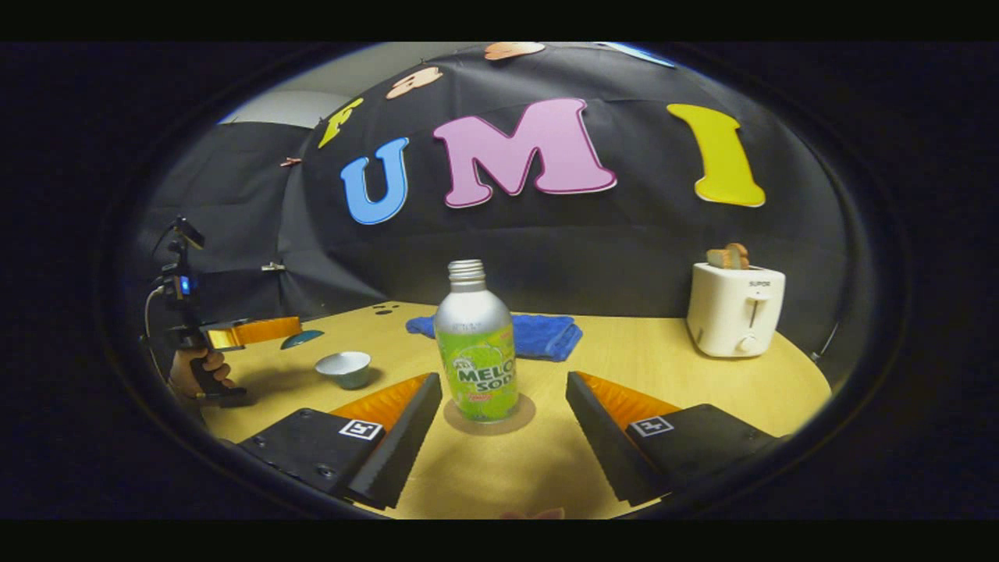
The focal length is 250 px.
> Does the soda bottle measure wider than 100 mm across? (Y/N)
N
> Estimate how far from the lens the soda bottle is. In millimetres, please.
178
